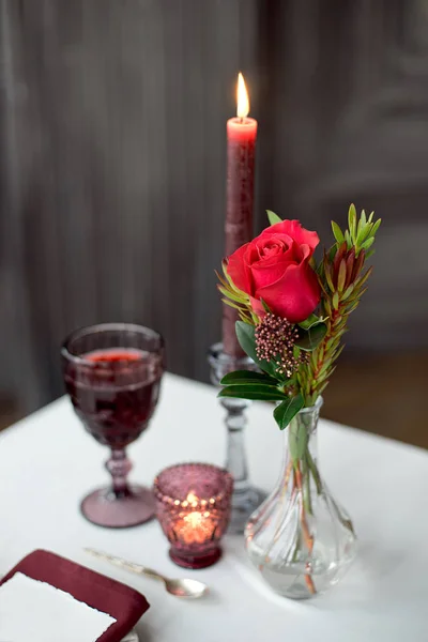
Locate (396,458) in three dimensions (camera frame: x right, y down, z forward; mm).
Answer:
(230, 174, 1048)

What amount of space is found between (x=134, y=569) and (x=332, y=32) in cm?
183

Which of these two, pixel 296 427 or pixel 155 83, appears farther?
pixel 155 83

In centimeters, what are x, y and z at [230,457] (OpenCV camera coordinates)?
(2, 16, 95)

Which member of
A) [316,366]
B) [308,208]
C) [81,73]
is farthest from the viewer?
[308,208]

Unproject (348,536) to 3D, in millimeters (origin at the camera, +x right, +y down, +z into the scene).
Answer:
(130, 209, 805)

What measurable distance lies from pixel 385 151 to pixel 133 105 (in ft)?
2.56

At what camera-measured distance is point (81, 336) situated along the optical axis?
99 cm

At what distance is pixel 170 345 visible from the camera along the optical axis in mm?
2342

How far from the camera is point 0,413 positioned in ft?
7.66

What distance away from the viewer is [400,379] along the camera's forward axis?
2.58 meters

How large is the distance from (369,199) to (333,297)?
5.95 feet

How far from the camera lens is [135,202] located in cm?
217

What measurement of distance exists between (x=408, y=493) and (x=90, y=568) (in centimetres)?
38

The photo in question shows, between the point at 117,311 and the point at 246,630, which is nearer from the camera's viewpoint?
the point at 246,630

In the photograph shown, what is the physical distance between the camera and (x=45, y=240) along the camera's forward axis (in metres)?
2.16

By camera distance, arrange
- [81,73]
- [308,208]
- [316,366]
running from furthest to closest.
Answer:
[308,208] → [81,73] → [316,366]

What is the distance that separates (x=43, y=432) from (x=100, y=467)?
0.37ft

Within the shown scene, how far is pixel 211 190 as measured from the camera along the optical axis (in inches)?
86.9

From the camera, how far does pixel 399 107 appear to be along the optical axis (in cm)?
237

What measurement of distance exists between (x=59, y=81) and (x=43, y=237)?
1.30 feet

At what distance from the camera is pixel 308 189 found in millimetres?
2426

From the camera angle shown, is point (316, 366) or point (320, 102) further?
point (320, 102)
